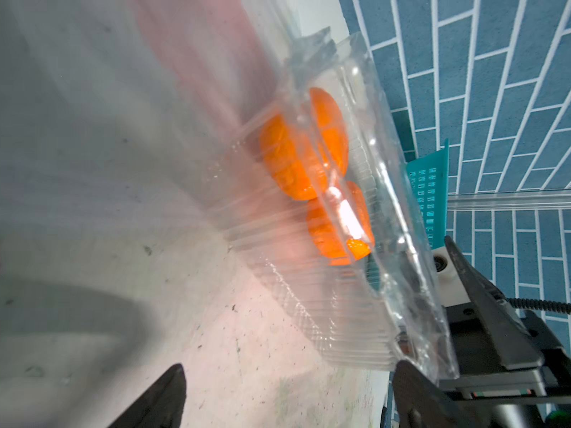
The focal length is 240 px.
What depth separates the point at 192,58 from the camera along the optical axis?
0.406ft

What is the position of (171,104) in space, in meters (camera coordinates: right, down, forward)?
(-0.052, -0.046, 0.114)

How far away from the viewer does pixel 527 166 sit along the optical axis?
0.50 meters

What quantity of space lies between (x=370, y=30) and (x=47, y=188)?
0.39m

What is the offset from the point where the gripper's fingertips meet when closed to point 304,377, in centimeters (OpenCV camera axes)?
(1.6, 8.6, 12.1)

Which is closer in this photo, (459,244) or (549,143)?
(549,143)

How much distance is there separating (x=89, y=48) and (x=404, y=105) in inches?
17.97

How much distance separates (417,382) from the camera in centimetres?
7.5

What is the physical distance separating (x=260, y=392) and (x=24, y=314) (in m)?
0.14

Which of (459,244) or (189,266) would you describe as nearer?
(189,266)

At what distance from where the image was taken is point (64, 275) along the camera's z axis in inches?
3.17

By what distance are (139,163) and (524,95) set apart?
52.0cm

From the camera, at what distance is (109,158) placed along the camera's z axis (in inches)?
3.65

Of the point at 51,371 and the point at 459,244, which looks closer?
the point at 51,371

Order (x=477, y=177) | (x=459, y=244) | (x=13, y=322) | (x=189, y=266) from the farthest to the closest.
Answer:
(x=459, y=244)
(x=477, y=177)
(x=189, y=266)
(x=13, y=322)

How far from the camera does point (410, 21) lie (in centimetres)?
31.4

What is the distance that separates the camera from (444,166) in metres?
0.35

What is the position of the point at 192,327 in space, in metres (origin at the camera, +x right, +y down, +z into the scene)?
(-0.047, 0.054, 0.119)

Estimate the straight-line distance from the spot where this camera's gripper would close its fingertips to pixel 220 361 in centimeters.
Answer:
6.1

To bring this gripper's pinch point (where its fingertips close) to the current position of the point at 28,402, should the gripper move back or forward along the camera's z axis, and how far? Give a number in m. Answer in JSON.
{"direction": "back", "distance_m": 0.020}

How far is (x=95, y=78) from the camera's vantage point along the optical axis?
0.09 meters

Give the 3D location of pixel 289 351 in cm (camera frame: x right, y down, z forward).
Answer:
(0.4, 10.7, 19.3)

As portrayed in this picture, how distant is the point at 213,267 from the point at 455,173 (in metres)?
0.64

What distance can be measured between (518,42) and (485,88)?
0.07 meters

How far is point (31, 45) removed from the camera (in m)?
0.08

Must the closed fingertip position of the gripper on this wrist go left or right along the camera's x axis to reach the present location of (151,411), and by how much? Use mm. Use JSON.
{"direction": "left", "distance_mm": 41}

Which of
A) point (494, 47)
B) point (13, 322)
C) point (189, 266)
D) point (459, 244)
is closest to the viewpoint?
point (13, 322)
